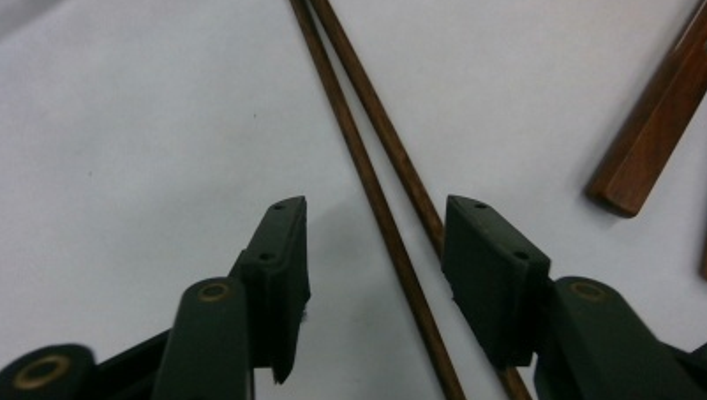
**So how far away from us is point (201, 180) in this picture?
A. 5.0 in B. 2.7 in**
A.

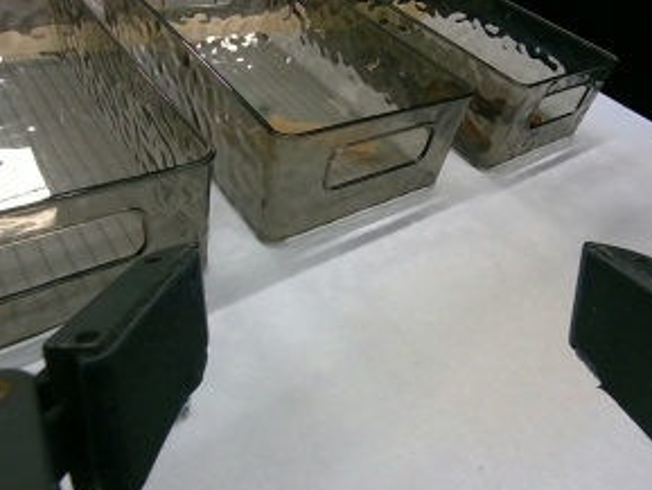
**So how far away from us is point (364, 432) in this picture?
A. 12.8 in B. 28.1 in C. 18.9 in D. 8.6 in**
D.

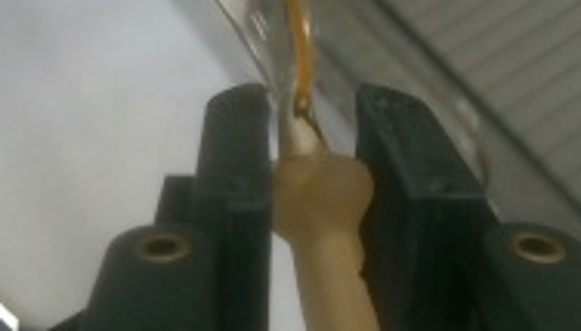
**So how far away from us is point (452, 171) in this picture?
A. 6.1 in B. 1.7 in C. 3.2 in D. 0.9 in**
C.

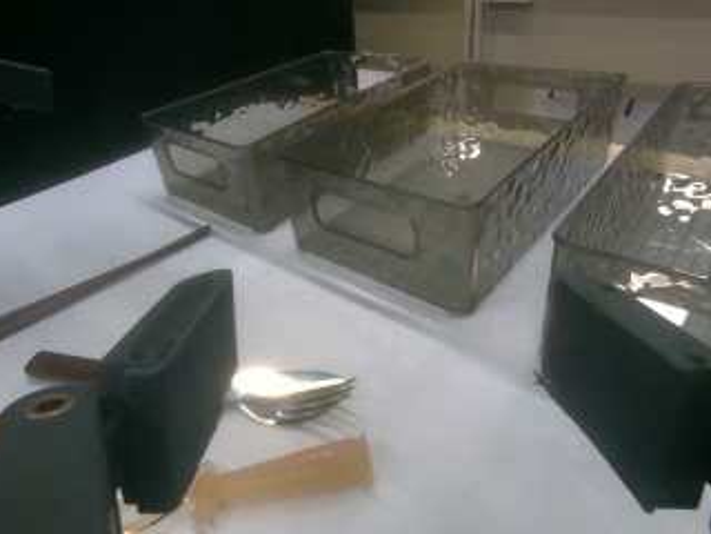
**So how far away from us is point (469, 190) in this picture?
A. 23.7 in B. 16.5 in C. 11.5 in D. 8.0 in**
B.

